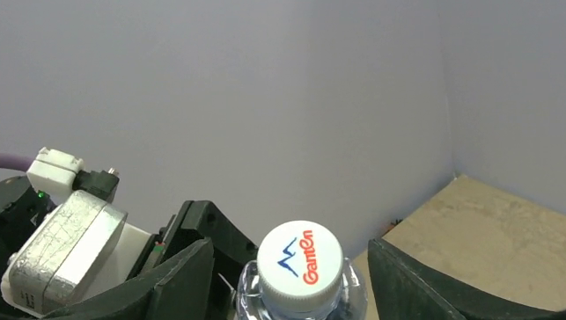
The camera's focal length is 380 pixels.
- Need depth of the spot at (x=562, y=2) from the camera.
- Approximately 55.2 cm.
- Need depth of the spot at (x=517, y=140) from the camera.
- Approximately 73.6 cm.
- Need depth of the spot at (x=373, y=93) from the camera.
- Approximately 72.9 cm.
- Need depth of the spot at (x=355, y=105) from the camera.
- Approximately 71.6 cm.
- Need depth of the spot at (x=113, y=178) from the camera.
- Approximately 17.8 cm.
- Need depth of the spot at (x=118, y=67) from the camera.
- Approximately 51.3 cm.
